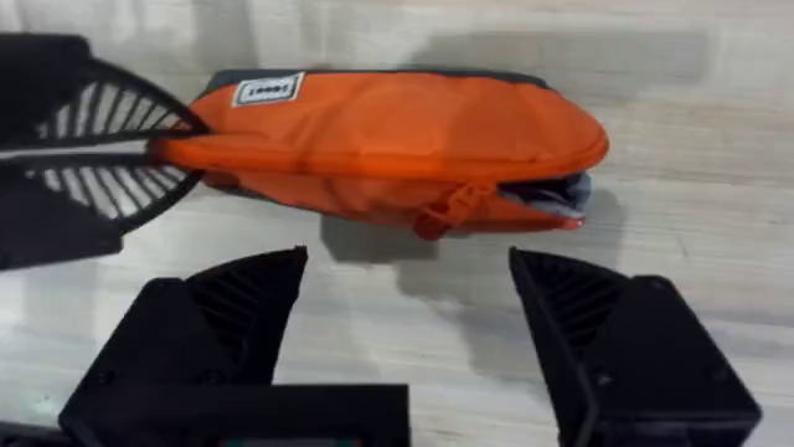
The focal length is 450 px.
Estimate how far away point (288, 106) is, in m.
0.225
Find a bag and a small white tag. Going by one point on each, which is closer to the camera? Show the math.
Bag: pixel (437, 150), depth ≈ 19.2 cm
Small white tag: pixel (263, 91), depth ≈ 23.7 cm
Compare the depths: 19.2 < 23.7
Closer: bag
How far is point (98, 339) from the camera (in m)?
0.349
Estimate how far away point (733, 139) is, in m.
0.265
